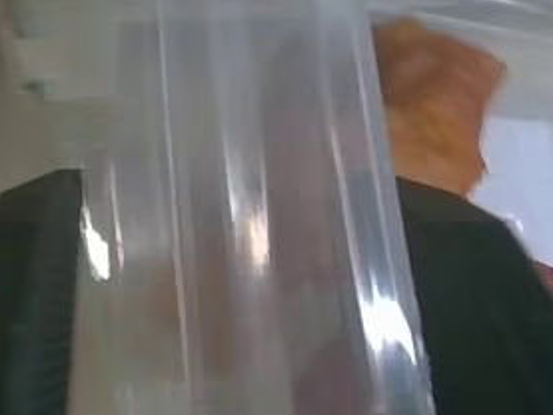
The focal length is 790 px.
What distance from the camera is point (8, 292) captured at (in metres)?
0.069

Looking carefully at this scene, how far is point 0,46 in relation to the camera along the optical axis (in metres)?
0.126

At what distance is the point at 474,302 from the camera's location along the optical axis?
0.239ft

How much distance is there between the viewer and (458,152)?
0.454 ft

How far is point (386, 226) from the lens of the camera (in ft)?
0.255

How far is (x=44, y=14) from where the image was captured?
12.9cm

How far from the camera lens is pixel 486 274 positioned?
75 mm

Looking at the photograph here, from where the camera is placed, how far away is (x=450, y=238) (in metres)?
0.079
